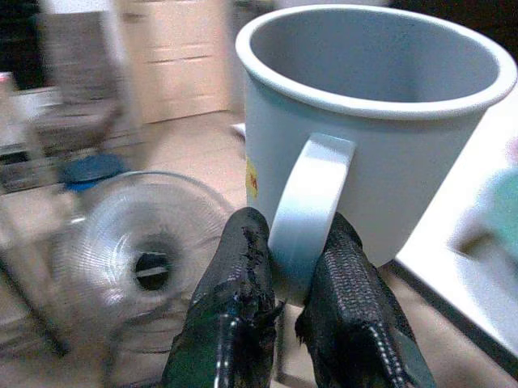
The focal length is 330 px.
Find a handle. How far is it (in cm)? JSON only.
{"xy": [301, 225], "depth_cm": 6.8}
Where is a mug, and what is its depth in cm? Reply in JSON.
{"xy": [413, 80], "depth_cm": 13.1}
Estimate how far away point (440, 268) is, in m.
0.27
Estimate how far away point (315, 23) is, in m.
0.13
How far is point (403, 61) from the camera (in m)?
0.13
